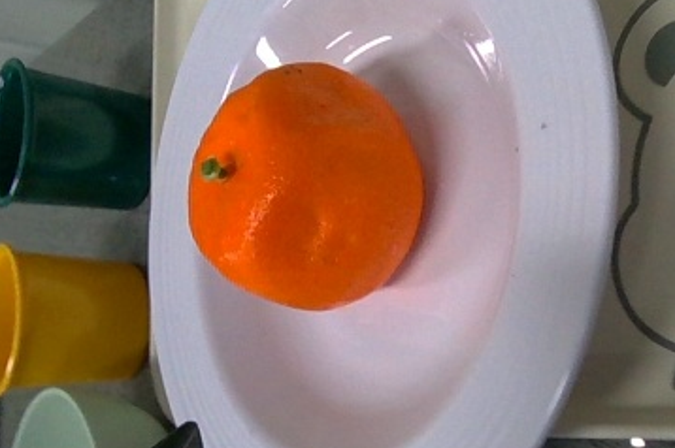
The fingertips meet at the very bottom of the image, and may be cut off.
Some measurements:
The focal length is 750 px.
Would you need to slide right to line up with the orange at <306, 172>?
no
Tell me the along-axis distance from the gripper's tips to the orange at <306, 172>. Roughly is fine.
12 centimeters
